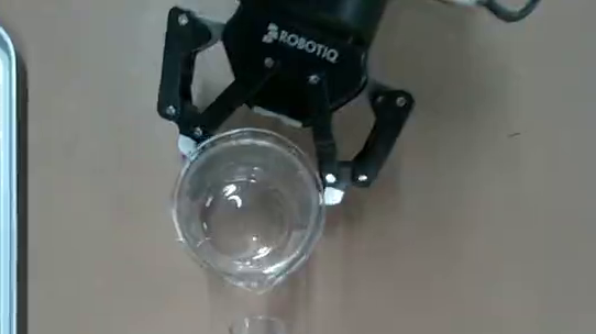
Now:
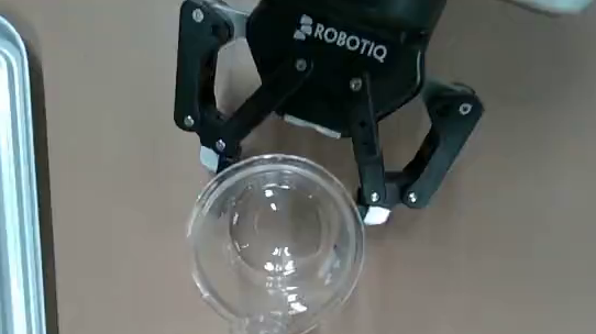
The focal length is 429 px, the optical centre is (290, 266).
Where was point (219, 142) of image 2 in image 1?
[197, 129]
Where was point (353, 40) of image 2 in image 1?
[311, 44]
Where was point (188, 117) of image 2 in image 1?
[170, 106]
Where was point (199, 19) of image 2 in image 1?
[184, 22]
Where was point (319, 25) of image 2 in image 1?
[283, 32]
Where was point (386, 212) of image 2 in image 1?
[340, 193]
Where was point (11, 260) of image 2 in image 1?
out of view
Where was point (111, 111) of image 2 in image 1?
[92, 109]
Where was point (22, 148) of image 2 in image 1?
[3, 139]
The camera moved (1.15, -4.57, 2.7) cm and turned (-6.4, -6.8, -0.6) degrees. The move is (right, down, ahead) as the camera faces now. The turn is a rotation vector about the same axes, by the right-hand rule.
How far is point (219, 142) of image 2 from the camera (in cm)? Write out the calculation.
Same point in image 1: (197, 129)
Lens distortion: small
Without the rotation = (197, 129) rotated by (6.4, 6.8, 0.6) degrees = (248, 76)
Disparity in y = 76 - 142 = -66 px
Pixels from centre = 76 - 266 = -190 px
Depth = (focal length × move down - pixels from centre × move ahead) / disparity = (429 × (-4.57) - (-190) × 2.7) / (-66) = (-1960.53 - (-513)) / (-66) = -1447.53 / (-66) = 21.9 cm
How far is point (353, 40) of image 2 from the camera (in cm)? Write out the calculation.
Same point in image 1: (311, 44)
Lens distortion: small
Without the rotation = (311, 44) rotated by (6.4, 6.8, 0.6) degrees = (369, -24)
Disparity in y = -24 - 40 = -64 px
Pixels from centre = -24 - 266 = -290 px
Depth = (focal length × move down - pixels from centre × move ahead) / disparity = (429 × (-4.57) - (-290) × 2.7) / (-64) = (-1960.53 - (-783)) / (-64) = -1177.53 / (-64) = 18.4 cm
